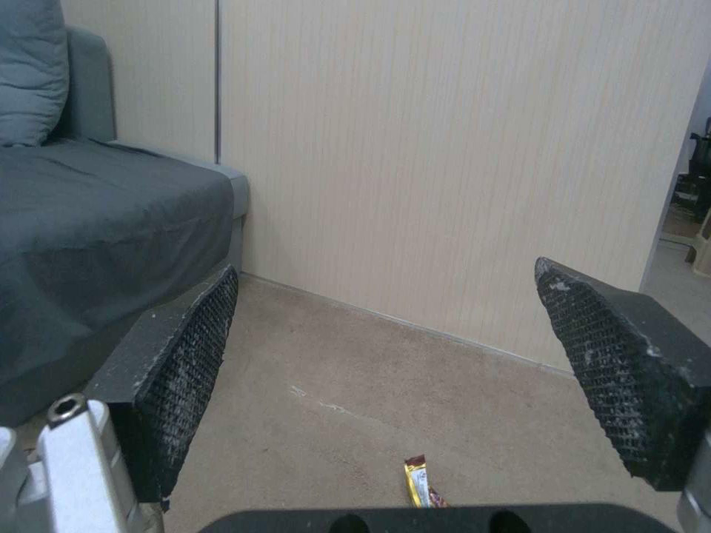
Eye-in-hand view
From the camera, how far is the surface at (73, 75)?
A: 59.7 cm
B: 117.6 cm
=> B
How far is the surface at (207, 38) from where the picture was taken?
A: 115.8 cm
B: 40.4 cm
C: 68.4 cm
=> A
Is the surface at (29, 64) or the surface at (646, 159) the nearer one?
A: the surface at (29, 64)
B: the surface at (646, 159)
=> B
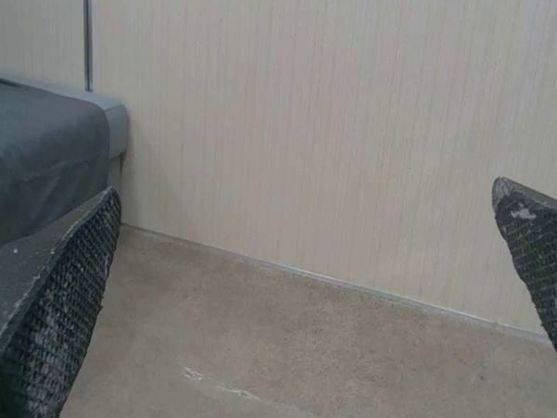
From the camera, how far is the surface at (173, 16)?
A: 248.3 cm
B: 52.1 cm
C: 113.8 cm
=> C
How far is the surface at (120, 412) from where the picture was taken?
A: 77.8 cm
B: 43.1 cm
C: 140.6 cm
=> A
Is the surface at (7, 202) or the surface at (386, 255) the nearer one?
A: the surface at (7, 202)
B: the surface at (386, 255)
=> A
